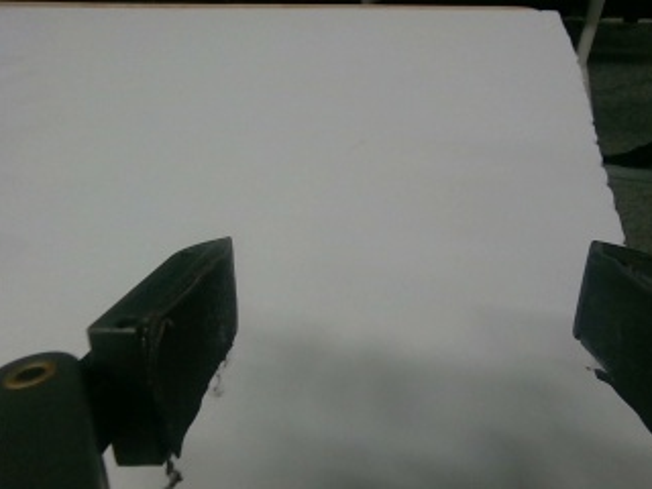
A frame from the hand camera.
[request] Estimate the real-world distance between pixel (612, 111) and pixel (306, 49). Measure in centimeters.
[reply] Somewhere around 139.0 centimeters.
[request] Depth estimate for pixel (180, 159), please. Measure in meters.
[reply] I'd say 0.229 meters.
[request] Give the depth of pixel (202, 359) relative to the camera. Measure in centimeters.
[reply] I'd estimate 8.1 centimeters.
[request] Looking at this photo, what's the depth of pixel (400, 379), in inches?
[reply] The depth is 5.2 inches.
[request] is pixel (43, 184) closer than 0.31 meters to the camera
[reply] yes
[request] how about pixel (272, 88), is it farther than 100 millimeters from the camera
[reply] yes
